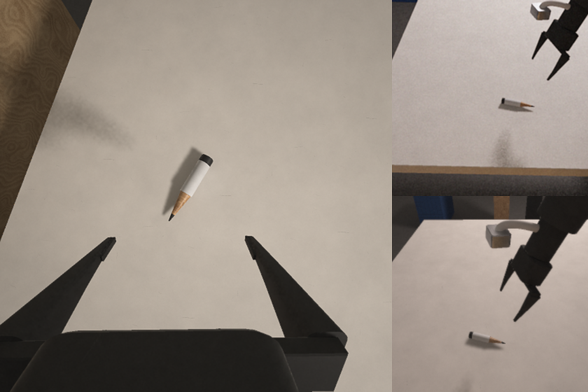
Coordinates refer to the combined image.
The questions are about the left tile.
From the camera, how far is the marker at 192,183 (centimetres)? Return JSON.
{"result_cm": 25.3}
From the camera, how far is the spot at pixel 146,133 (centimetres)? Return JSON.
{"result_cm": 27.5}
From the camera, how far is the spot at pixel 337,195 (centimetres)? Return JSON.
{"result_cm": 27.1}
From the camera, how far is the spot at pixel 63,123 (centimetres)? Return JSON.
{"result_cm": 27.4}
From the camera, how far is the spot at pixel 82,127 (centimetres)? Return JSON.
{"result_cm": 27.4}
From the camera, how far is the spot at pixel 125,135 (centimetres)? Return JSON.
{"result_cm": 27.4}
